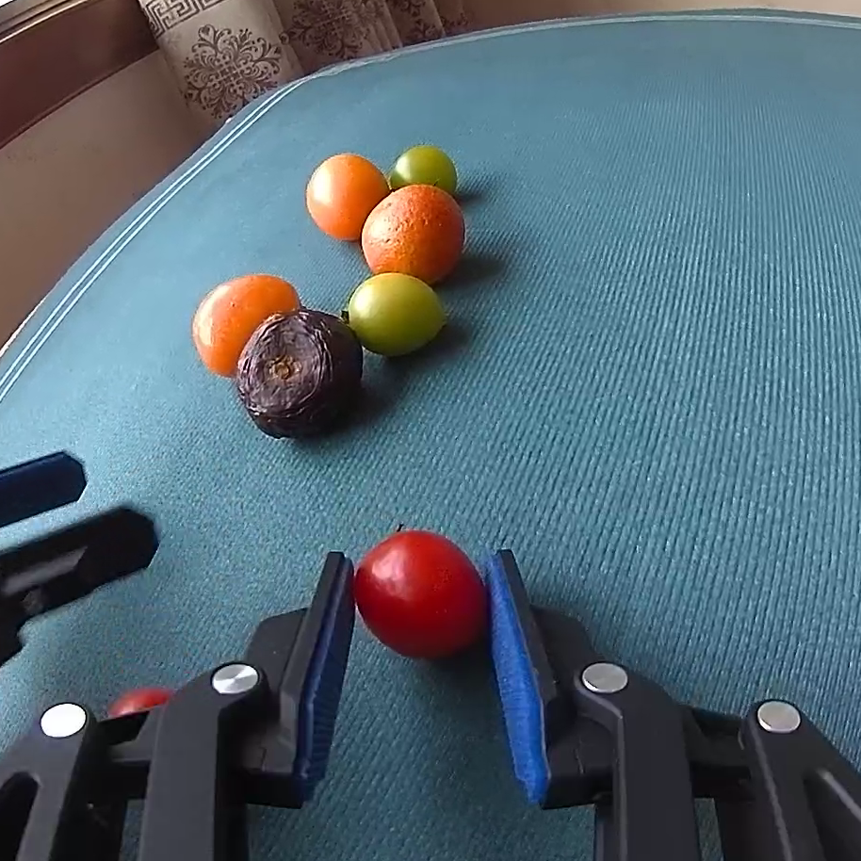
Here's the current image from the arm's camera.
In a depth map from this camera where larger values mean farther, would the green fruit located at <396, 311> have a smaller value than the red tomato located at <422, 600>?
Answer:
no
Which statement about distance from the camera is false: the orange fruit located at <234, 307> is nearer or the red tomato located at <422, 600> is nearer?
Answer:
the orange fruit is nearer
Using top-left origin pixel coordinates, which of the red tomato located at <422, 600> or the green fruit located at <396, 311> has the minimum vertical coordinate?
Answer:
the green fruit
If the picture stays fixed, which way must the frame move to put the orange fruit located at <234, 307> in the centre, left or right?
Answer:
left
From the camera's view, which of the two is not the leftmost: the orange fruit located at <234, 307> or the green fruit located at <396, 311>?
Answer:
the green fruit
